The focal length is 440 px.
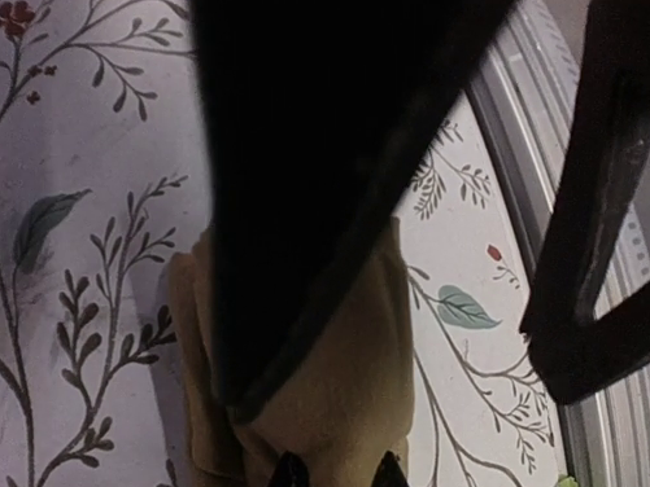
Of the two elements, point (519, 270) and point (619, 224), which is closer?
point (619, 224)

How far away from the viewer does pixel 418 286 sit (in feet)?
0.48

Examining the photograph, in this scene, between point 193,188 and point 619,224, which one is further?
point 193,188

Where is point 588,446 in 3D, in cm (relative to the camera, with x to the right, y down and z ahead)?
(13.6, 10.6, 18.5)

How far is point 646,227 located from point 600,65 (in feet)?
0.92

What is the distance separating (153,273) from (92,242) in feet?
0.06

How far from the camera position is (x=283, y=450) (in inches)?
3.16

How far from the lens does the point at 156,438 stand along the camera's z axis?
0.311ft

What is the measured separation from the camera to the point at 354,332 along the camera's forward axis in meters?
0.08

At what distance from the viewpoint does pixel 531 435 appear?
15.4 cm

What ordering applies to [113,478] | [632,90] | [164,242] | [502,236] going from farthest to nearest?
[502,236] > [164,242] > [113,478] > [632,90]

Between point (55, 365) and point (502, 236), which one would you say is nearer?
point (55, 365)

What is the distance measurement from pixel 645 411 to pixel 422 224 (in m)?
0.20

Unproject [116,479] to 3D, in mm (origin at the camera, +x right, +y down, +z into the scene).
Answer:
(-50, 56, 87)

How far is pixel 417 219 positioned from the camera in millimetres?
155

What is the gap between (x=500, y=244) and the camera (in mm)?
175

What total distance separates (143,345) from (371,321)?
0.188 feet

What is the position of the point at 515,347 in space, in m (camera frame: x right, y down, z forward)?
(0.076, 0.042, 0.163)

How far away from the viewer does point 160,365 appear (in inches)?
3.97

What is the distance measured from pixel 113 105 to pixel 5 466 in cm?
9.9

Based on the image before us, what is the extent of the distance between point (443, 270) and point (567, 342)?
0.289 feet

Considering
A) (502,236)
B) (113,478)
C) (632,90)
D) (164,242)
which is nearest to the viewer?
(632,90)

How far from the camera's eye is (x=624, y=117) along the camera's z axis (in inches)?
2.54
